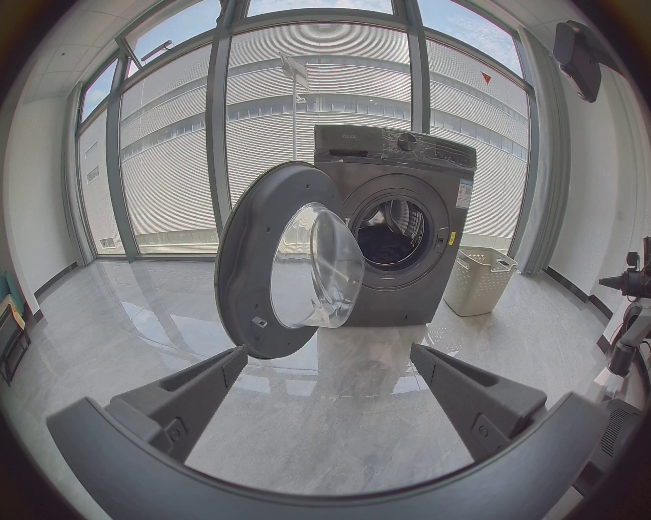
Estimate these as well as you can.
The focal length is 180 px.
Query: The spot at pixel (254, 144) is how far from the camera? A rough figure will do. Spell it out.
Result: One hundred ten centimetres.
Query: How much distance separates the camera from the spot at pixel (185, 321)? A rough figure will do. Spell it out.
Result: Seventy-eight centimetres.
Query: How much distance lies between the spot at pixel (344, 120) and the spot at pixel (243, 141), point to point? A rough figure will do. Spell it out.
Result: Seventy-five centimetres.
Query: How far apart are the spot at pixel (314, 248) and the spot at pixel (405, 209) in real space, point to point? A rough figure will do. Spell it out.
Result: Forty-four centimetres.
